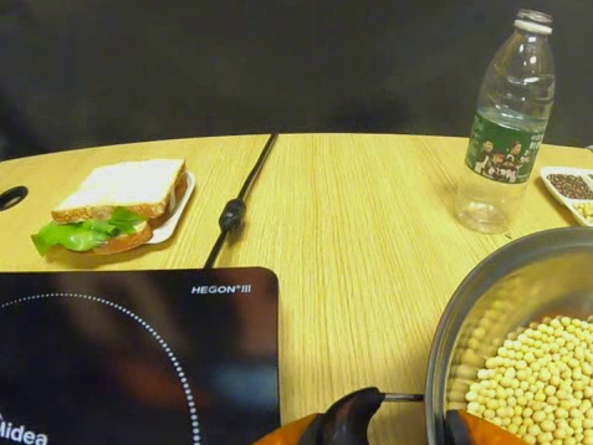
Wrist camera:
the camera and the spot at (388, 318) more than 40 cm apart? No
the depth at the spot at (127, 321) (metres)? 0.200 m
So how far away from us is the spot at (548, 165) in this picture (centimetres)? 43.0 cm
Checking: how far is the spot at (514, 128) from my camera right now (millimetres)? 273 mm
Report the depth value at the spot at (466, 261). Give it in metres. 0.298 m
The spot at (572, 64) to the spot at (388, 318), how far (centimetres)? 52.2 cm
